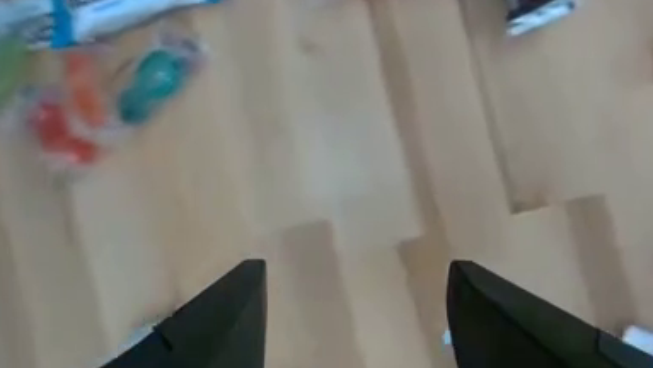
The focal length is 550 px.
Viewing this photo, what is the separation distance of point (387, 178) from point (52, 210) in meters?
0.183

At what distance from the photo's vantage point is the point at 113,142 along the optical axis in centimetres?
29.0

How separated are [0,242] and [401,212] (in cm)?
22.1

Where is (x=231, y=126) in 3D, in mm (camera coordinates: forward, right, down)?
(287, -49, -29)

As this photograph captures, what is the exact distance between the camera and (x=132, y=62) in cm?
29.2

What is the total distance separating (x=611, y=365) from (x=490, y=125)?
213 millimetres

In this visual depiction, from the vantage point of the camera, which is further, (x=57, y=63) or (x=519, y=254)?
(x=57, y=63)

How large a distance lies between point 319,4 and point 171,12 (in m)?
0.077

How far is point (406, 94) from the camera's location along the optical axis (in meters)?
0.275

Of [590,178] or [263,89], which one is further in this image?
[263,89]

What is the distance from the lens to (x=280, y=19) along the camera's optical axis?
284 millimetres

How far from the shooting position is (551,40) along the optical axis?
0.265 meters

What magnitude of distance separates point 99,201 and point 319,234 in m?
0.121

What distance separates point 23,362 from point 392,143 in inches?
9.29

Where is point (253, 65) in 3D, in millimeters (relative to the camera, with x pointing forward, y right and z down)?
(286, -38, -60)

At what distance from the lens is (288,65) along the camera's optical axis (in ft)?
0.929

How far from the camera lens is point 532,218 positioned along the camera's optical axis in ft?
0.873

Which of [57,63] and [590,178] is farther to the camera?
[57,63]

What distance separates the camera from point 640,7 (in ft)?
0.852

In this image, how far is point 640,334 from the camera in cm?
25.7

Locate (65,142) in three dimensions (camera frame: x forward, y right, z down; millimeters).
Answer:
(271, -128, -20)
